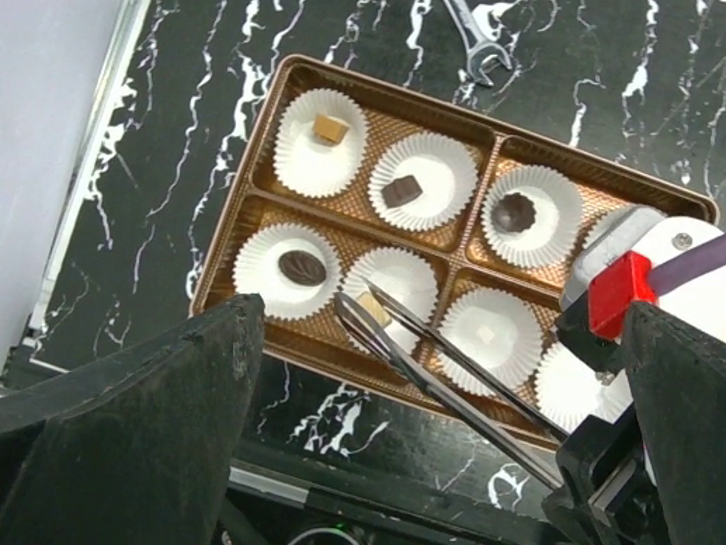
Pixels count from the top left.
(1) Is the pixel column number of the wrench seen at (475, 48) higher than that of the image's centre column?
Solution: yes
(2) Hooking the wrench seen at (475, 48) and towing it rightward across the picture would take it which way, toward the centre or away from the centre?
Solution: away from the centre
